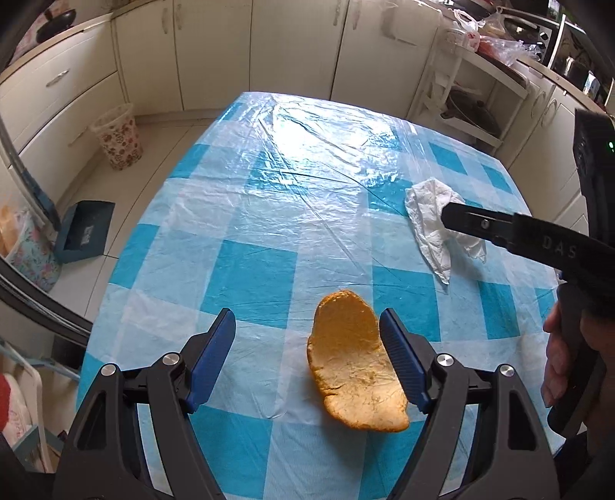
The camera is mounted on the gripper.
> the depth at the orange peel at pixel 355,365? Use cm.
Approx. 12 centimeters
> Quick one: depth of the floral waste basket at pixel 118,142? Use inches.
Approx. 27 inches
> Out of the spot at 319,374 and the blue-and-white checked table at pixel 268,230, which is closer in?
The spot at 319,374
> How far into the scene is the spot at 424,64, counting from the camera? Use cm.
Approx. 66 centimeters
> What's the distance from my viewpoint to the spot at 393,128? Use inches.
Approx. 12 inches
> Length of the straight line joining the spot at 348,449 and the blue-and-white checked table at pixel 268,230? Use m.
Approx. 0.16 meters
